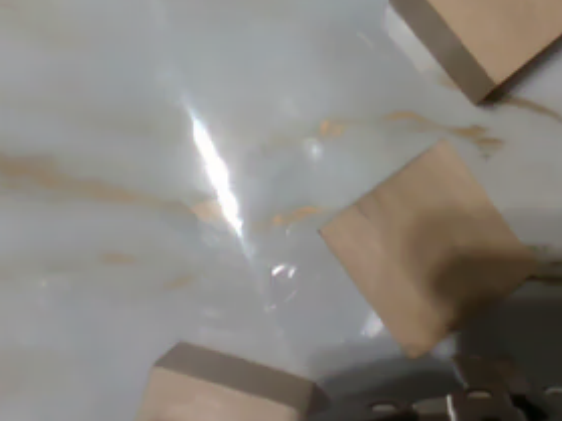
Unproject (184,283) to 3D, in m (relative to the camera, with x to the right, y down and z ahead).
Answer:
(-0.035, 0.026, 0.335)

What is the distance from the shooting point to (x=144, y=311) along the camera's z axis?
0.335 metres

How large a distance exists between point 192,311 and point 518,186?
128 mm

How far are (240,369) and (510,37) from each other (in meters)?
0.143

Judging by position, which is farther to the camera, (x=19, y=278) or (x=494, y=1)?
(x=19, y=278)

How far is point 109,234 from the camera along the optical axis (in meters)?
0.336

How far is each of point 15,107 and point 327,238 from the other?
13.1 centimetres

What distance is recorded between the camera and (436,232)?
0.284 meters

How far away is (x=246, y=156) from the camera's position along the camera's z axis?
1.097 ft

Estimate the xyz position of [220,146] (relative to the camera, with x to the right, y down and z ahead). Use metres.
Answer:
(-0.022, -0.024, 0.335)

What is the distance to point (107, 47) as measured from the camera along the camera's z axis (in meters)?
0.337

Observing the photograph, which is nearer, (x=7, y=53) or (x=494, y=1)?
(x=494, y=1)

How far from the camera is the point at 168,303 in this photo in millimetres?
335

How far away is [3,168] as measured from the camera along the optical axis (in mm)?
338

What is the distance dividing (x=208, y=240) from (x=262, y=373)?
52mm

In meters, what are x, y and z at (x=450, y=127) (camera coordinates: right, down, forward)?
(0.062, -0.030, 0.332)

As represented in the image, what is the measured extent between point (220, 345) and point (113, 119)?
0.091 metres

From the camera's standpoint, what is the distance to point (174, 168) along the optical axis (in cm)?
33.5

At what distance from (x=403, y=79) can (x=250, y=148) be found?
0.062m

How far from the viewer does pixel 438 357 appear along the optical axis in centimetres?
33.1
